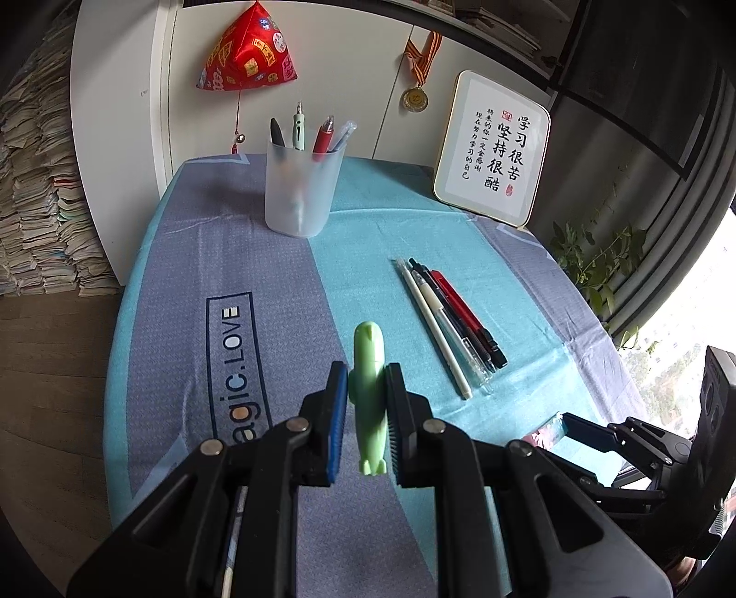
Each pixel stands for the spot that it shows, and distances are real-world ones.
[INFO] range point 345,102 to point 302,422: 67.1cm
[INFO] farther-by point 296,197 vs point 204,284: 3.4cm
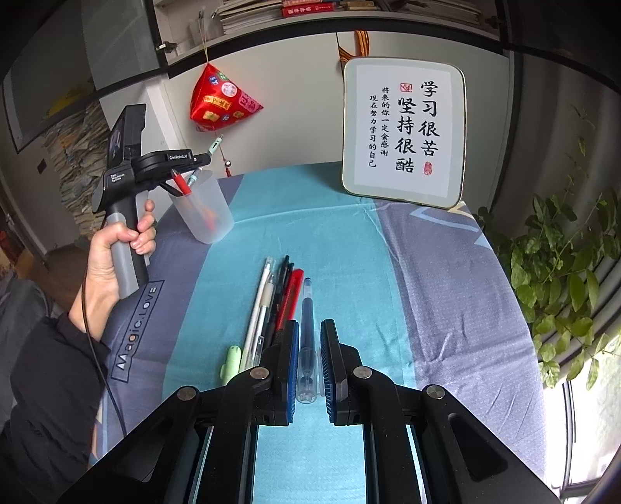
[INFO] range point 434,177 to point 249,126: 54.1cm
